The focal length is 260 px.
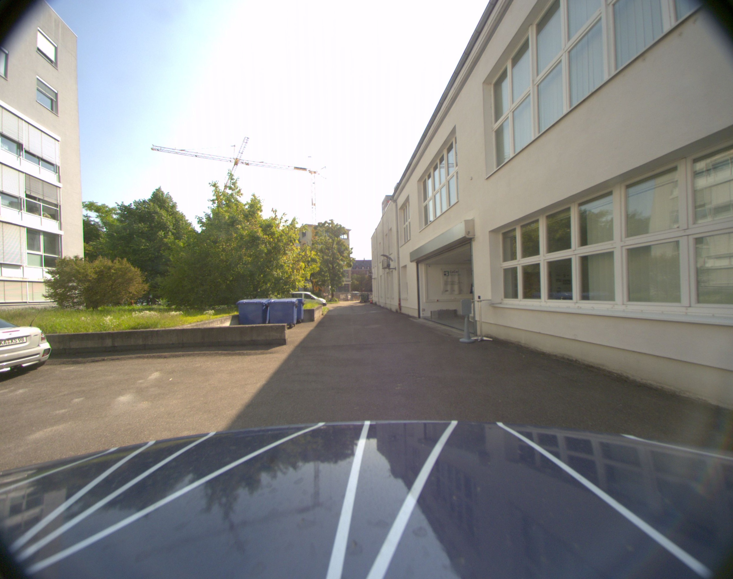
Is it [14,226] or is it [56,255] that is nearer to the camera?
[14,226]

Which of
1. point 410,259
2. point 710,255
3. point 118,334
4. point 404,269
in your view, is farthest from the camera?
point 404,269

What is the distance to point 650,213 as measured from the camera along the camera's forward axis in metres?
4.02

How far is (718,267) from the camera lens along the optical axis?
10.9 ft

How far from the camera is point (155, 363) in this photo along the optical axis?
6224 mm

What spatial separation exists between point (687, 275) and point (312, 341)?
850cm

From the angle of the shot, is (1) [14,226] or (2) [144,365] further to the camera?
(1) [14,226]

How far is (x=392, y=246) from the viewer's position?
2044cm

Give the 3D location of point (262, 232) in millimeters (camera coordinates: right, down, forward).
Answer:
(-6281, -3529, 15248)

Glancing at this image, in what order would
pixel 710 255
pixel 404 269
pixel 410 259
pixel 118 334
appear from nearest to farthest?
pixel 710 255
pixel 118 334
pixel 410 259
pixel 404 269

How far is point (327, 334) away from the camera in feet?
34.7

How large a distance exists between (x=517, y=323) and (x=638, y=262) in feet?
8.15

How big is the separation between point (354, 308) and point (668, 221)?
2419cm

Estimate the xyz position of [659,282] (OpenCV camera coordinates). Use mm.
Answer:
(4456, -152, 3941)

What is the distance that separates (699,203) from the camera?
345 cm

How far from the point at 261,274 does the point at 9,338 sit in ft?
39.7

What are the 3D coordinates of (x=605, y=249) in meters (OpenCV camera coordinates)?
(4.32, -0.78, 4.69)

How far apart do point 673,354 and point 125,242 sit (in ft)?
116

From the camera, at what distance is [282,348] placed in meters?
7.06

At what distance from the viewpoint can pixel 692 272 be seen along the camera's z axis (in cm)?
331

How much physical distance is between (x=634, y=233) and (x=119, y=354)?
11.4 metres

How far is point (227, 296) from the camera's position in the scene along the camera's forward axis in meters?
14.8

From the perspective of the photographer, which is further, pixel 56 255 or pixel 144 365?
pixel 56 255
